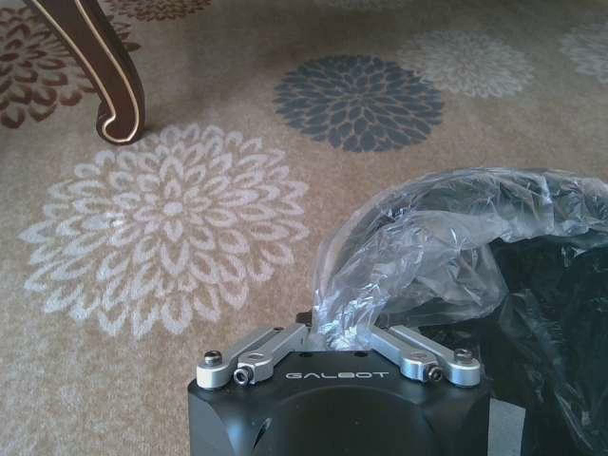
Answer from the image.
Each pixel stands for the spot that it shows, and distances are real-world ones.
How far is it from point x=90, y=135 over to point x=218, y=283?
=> Around 0.442 m, point to point.
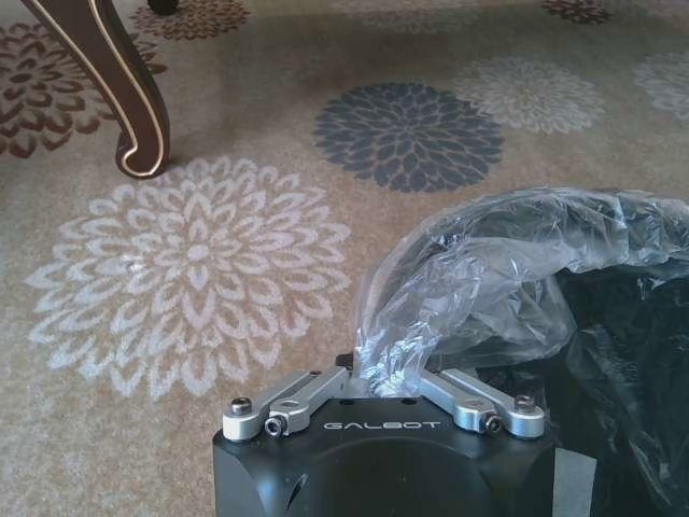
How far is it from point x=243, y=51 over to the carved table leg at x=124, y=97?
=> Around 0.508 m, point to point.
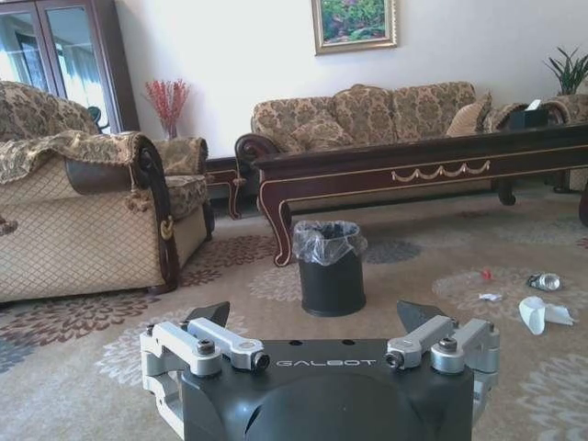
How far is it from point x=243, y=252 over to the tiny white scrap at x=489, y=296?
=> Around 1.271 m, point to point.
